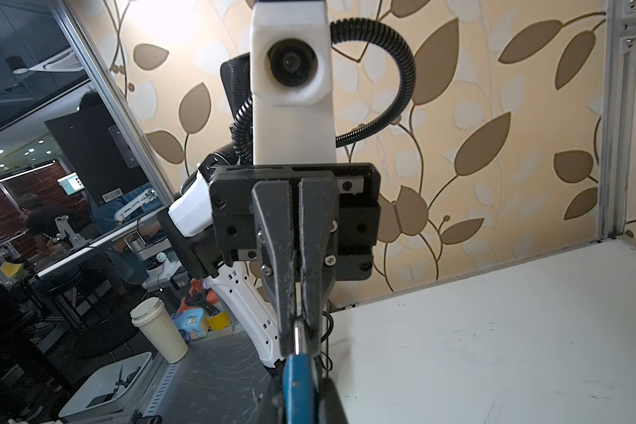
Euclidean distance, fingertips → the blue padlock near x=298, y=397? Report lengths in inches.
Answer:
approx. 0.5 in
